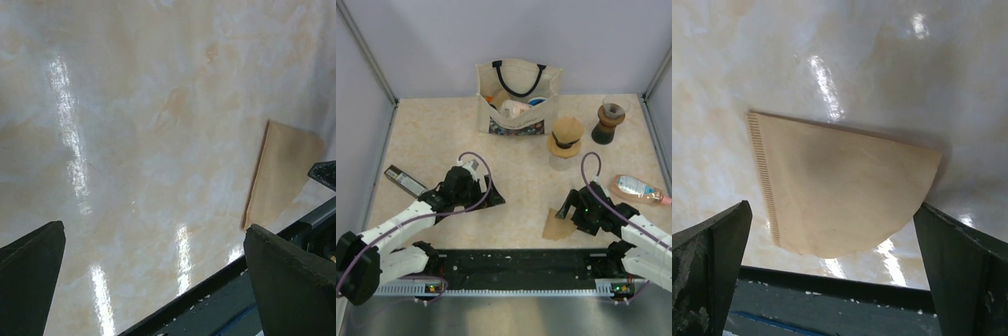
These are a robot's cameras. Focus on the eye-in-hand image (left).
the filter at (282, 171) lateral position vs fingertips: 5.6 in right.
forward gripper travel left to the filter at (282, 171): 6.1 in.
